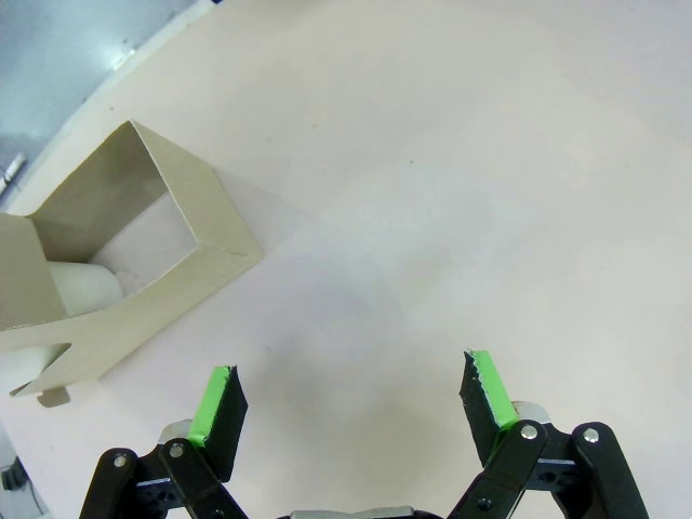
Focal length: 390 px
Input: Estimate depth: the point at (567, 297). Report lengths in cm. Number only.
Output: 22.4
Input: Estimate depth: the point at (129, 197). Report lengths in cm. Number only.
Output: 23.3
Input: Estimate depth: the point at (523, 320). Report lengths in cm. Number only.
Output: 22.7
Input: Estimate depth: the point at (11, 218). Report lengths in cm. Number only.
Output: 15.6
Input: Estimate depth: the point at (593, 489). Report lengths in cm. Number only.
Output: 6.9
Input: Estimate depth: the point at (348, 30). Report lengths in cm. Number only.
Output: 25.6
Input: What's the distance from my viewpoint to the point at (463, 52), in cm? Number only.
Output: 24.4
